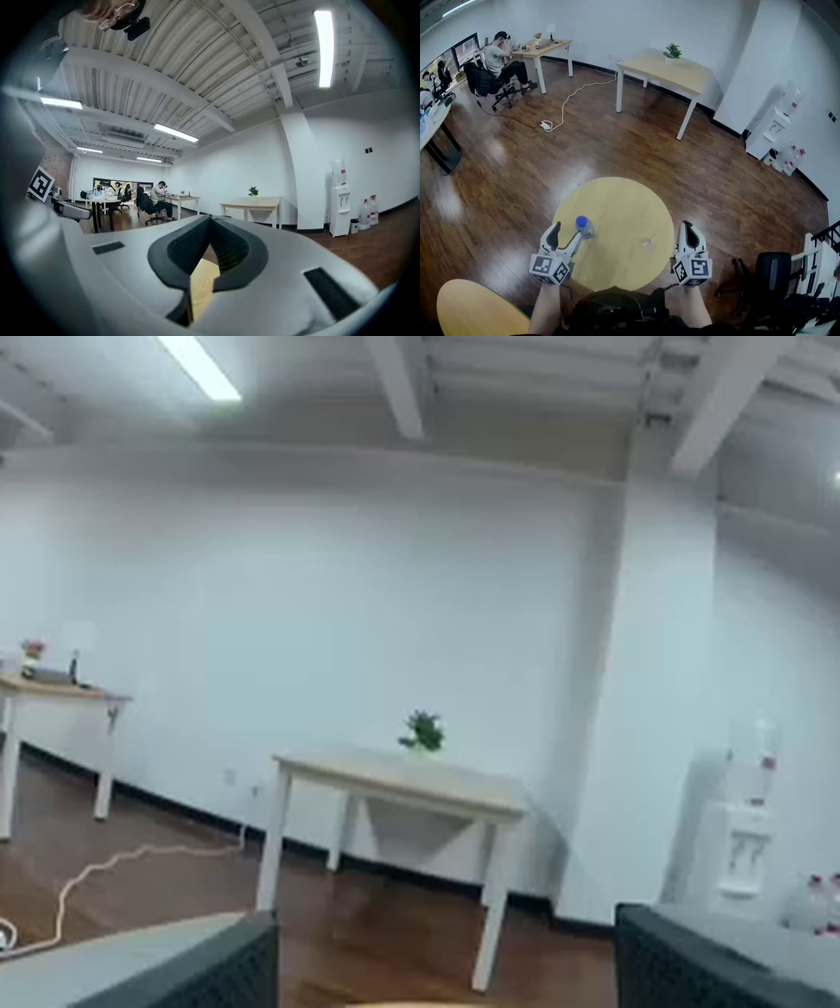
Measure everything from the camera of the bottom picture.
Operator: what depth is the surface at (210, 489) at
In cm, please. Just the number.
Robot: 305.3
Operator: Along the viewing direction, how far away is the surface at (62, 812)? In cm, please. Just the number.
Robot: 237.2
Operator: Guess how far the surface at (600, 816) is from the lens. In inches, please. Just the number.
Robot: 91.3
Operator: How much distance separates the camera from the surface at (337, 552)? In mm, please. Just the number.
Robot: 2846
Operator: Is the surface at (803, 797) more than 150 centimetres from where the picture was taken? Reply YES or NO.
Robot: YES.
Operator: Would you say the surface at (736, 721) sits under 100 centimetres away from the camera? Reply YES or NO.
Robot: NO.
